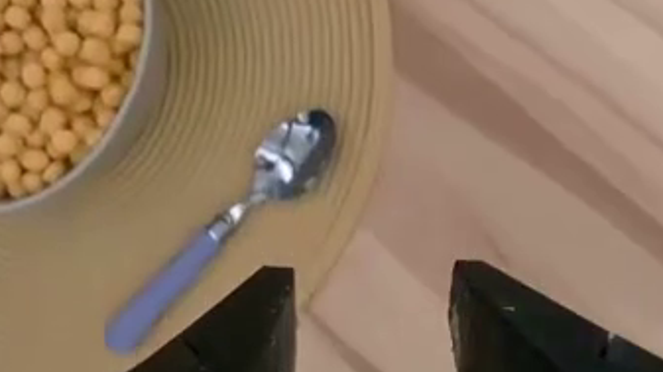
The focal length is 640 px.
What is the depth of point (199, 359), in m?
0.069
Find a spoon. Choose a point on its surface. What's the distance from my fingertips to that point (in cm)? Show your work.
Where the fingertips would meet: pixel (379, 278), depth ≈ 10.9 cm
Spoon: pixel (296, 148), depth ≈ 30.5 cm
Ahead = object depth - fingertip depth = 30.5 - 10.9 = 19.6 cm
Right of the fingertips ≈ -2.1 cm
Down from the fingertips ≈ -2.8 cm
Total distance = √(ahead² + right² + down²) = √(19.6² + (-2.1)² + (-2.8)²) = 19.9 cm
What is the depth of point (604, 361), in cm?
6.9
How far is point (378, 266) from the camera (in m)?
0.308
